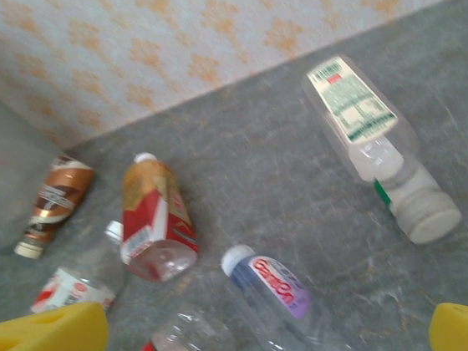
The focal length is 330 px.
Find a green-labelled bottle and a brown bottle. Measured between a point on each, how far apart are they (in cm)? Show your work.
Green-labelled bottle: pixel (372, 139), depth ≈ 26.0 cm
Brown bottle: pixel (55, 203), depth ≈ 50.2 cm
Offset across the image ≈ 41.6 cm
Depth offset = 50.2 - 26.0 = 24.2 cm
Distance = √(offset across the image² + depth offset²) = √(41.6² + 24.2²) = 48.1 cm
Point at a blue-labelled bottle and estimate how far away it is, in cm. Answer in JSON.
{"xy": [277, 286], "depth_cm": 23.7}
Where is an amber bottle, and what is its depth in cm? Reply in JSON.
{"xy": [156, 220], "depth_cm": 32.5}
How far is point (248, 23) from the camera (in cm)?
46.5
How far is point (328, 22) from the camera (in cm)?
45.2
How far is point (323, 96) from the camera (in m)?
0.310
